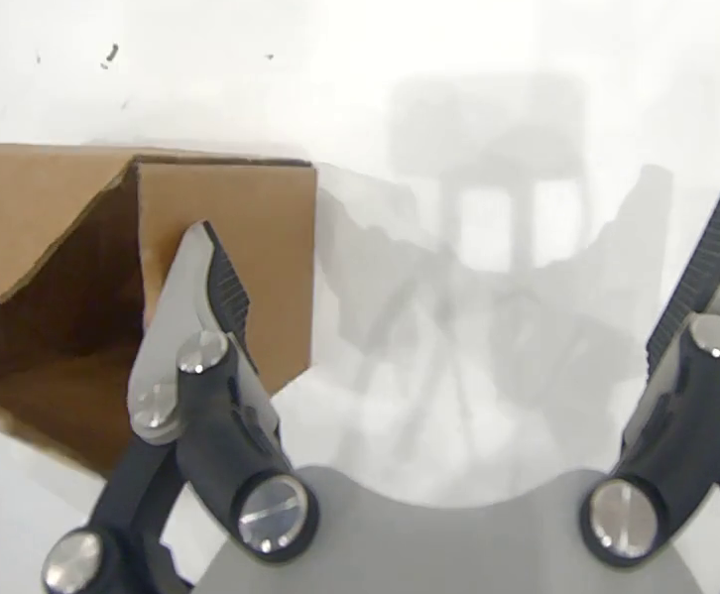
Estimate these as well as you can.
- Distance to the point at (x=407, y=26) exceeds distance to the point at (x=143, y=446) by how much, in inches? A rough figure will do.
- 3 in.
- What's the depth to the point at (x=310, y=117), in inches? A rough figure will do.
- 7 in.
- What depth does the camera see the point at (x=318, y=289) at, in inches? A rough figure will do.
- 7 in.
